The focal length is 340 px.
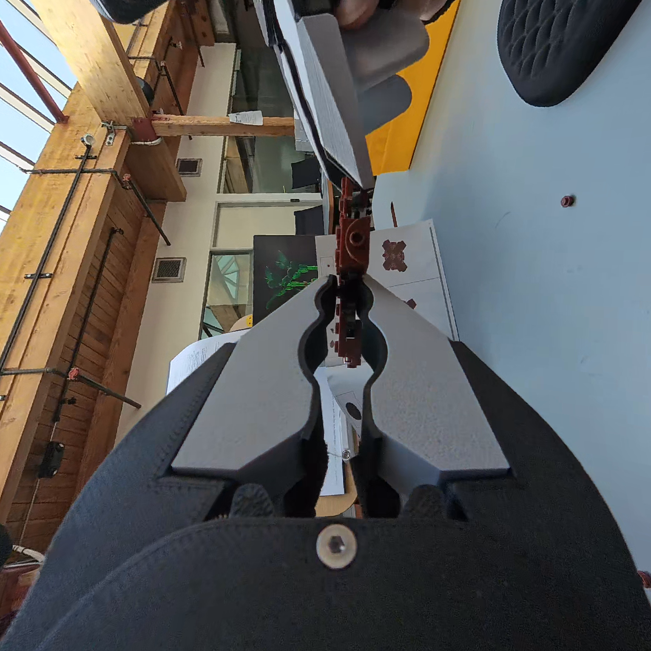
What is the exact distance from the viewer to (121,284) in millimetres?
4715

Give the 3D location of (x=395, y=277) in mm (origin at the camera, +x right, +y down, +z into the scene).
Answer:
(100, -71, 472)

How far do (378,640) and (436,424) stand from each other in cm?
3.8

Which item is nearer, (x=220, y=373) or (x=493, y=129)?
(x=220, y=373)

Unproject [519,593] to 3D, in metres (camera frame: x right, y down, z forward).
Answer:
(0.026, 0.035, 0.046)

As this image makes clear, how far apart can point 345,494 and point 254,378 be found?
46.9cm

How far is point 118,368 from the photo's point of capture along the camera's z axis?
435.2 centimetres

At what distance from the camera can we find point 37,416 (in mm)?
2988

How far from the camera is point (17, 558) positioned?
2.796 meters

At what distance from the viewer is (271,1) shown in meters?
0.163

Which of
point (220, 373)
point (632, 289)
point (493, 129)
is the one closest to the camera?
point (220, 373)

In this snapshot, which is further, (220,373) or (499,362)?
(499,362)

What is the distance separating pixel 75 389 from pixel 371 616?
466.9 centimetres

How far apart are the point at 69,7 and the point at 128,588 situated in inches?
202.83

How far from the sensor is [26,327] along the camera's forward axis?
126.04 inches

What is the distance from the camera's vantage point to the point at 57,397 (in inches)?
140.93

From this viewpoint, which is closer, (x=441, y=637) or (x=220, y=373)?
(x=441, y=637)

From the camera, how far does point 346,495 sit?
0.496 m

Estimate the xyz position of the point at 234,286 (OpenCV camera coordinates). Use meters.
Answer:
(-1.274, -0.593, 4.979)

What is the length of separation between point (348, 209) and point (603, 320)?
0.625 ft

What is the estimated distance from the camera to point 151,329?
182.12 inches

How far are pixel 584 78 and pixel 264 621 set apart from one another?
30.7cm

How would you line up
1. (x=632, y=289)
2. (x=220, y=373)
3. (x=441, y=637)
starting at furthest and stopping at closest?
(x=632, y=289)
(x=220, y=373)
(x=441, y=637)
